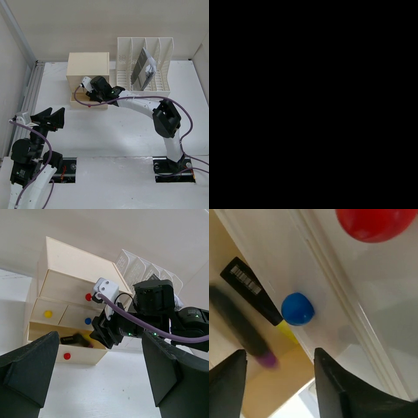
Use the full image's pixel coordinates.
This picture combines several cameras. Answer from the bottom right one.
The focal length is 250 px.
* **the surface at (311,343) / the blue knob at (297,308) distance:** 4.7 centimetres
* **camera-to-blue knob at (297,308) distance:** 13.5 centimetres
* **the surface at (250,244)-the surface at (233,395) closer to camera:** the surface at (233,395)
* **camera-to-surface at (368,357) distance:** 12.1 centimetres
